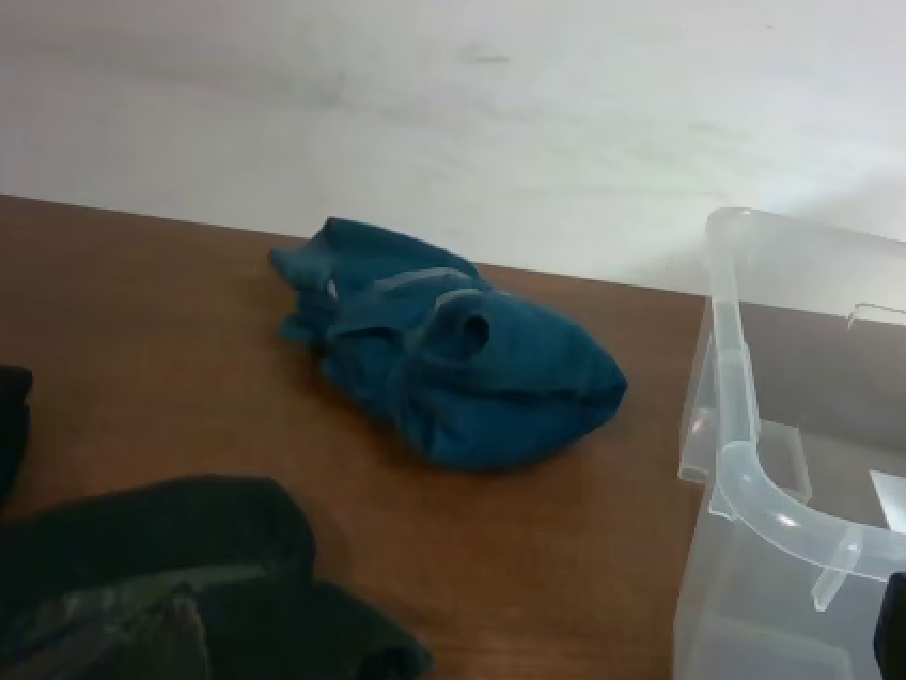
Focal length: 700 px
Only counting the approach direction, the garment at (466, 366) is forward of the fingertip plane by 0.250 m.
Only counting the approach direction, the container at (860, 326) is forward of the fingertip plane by 0.315 m.
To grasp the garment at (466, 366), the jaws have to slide left.
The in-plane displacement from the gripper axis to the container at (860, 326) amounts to 0.187 m to the right and 0.088 m down.
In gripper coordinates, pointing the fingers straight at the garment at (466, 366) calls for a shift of 0.042 m to the left and 0.084 m down.
